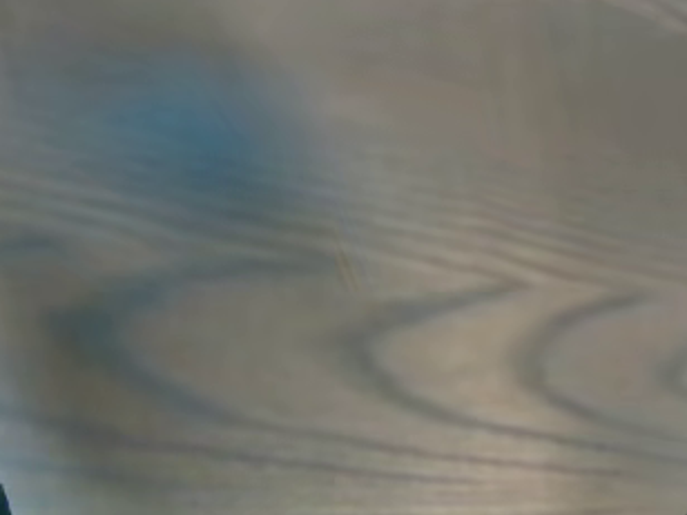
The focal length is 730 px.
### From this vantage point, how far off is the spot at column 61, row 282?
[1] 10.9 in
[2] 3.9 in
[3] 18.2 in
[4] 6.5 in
[1] 10.9 in

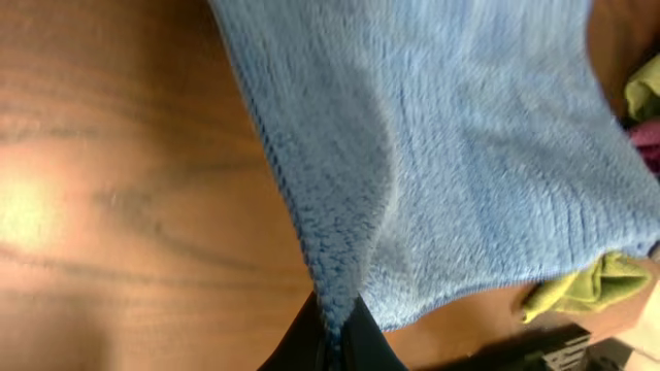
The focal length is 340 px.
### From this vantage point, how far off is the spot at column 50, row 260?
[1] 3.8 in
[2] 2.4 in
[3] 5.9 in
[3] 5.9 in

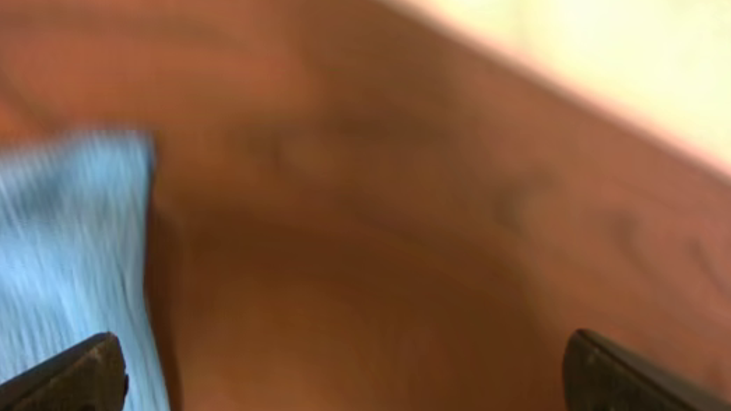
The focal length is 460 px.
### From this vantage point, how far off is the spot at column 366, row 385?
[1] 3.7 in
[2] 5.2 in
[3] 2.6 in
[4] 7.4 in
[4] 7.4 in

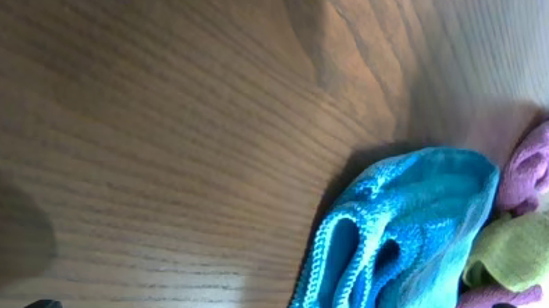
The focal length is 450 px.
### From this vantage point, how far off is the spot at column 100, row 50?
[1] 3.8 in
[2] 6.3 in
[1] 3.8 in

